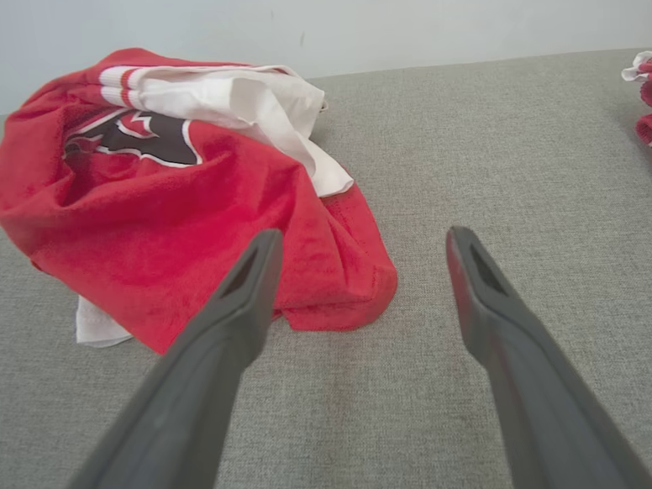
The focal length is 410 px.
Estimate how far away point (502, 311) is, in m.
0.083
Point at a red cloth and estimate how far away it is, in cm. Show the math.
Pixel: (133, 220)
Edges: (110, 315), (257, 141)
Size in pixels = √((257 − 110)² + (315 − 141)²) = 228 px
True size ≈ 10.1 cm
Depth = focal length × true size / size in pixels = 410 × 10.1 / 228 = 18.2 cm
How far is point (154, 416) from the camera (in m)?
0.060
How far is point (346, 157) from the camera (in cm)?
29.2
